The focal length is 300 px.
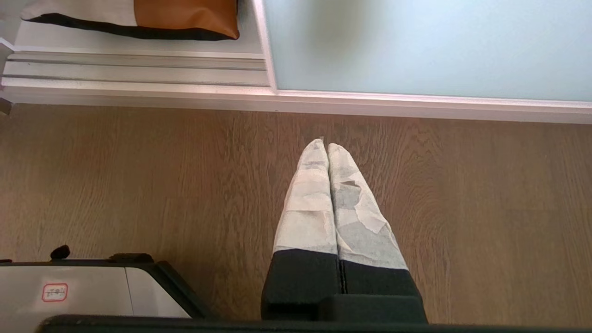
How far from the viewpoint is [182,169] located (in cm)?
72.8

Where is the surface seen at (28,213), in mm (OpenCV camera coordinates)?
(-635, 109, 701)

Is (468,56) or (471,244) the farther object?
(471,244)

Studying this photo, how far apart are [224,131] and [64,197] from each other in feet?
1.352

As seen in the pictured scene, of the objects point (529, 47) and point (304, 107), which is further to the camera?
point (304, 107)

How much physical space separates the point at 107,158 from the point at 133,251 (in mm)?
240

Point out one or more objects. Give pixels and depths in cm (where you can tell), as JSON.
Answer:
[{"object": "silver bottom track", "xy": [138, 69], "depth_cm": 71.1}, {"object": "cushion", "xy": [185, 13]}, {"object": "door glass", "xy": [416, 46]}]

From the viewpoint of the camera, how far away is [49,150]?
2.417 ft

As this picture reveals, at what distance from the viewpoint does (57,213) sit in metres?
0.702

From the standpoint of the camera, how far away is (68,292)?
416 mm

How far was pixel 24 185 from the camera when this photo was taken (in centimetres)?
71.7

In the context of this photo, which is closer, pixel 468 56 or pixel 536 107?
pixel 468 56

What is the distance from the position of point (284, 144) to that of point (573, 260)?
2.390 ft

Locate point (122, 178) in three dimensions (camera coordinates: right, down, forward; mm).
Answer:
(-425, 26, 722)

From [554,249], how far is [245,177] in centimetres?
74.8

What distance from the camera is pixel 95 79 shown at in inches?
27.75

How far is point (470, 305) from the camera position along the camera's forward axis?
661 mm

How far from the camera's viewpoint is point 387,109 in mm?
730
